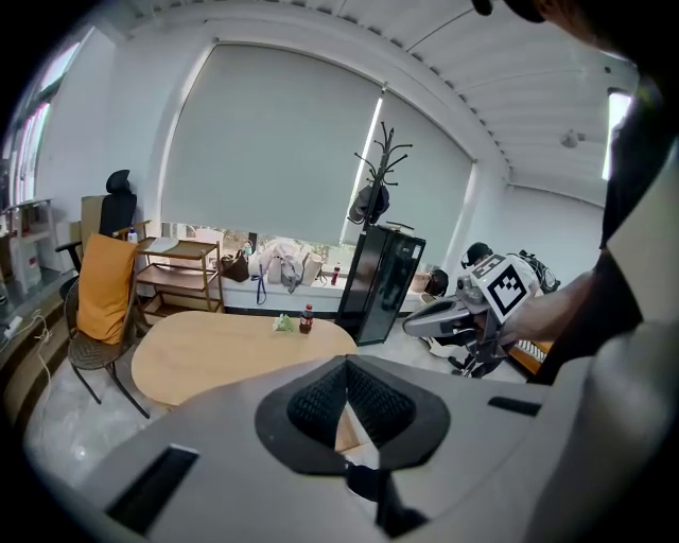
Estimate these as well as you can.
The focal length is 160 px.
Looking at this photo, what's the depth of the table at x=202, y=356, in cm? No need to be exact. ~46 cm
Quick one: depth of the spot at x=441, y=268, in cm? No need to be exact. ~228 cm
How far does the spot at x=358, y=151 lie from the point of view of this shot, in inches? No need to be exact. ~51 in
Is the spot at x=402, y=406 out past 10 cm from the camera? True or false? false
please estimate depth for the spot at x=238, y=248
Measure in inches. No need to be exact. ~60 in
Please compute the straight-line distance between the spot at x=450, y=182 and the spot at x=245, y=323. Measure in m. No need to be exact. ~2.62 m
